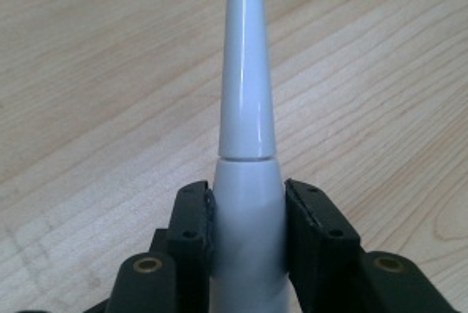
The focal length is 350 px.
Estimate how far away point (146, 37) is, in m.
0.169
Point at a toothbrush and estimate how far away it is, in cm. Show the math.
Location: (249, 282)
Endpoints: (213, 190), (283, 190)
Apparent size = 283 - 213 = 70 px
Real size ≈ 1.9 cm
Depth = focal length · real size / apparent size = 350 · 1.9 / 70 = 9.5 cm
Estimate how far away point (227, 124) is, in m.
0.091
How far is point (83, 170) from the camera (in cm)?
15.7
